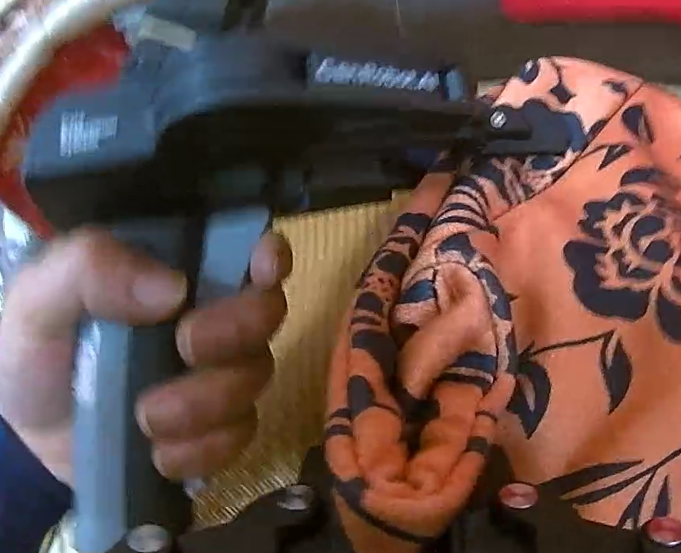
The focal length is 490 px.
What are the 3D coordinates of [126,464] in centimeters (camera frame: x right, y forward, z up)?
(-7.0, 14.0, -6.0)

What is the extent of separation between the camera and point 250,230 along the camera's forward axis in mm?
151

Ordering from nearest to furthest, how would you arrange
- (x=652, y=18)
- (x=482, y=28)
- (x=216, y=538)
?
1. (x=216, y=538)
2. (x=652, y=18)
3. (x=482, y=28)

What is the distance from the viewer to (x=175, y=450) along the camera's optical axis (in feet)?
0.48

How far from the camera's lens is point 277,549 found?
7.2 cm

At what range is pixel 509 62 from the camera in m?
0.42

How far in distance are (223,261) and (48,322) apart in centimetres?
6.3

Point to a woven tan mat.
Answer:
(306, 262)

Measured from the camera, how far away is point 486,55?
0.44 m

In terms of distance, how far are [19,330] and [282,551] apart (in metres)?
0.12

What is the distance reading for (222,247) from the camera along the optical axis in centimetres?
15.2

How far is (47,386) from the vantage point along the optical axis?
14.6 centimetres

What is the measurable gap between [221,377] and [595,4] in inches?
15.84

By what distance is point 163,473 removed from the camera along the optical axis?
14.4cm

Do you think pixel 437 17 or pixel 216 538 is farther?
pixel 437 17

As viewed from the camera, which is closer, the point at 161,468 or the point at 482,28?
the point at 161,468

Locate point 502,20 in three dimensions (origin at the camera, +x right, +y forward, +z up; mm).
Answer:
(151, 408, 248)

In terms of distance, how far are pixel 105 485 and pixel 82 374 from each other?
1.47 inches
